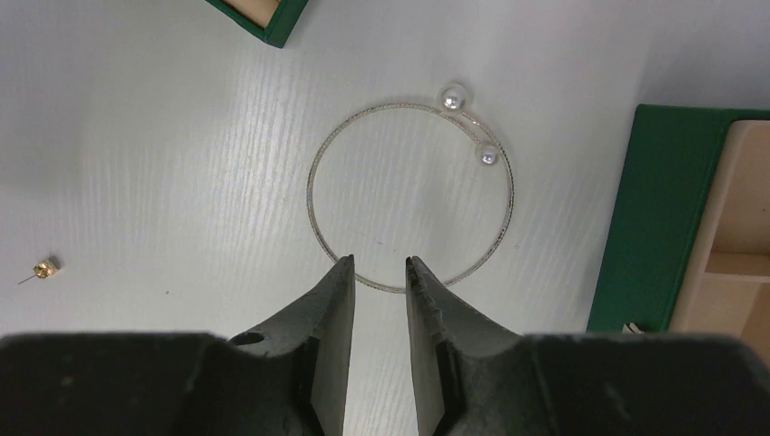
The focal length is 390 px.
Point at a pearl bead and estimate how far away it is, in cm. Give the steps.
Pixel: (453, 95)
Endpoints: (442, 109), (464, 87)
Size in the image = sqrt((464 - 442)**2 + (109 - 87)**2) = 31 px
Real size ~ 1.5 cm
Distance = focal length * real size / size in the image = 390 * 1.5 / 31 = 18.9 cm
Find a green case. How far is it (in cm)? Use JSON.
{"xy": [677, 133], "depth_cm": 16.1}
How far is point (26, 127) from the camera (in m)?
0.217
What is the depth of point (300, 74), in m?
0.200
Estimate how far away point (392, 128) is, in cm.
20.5
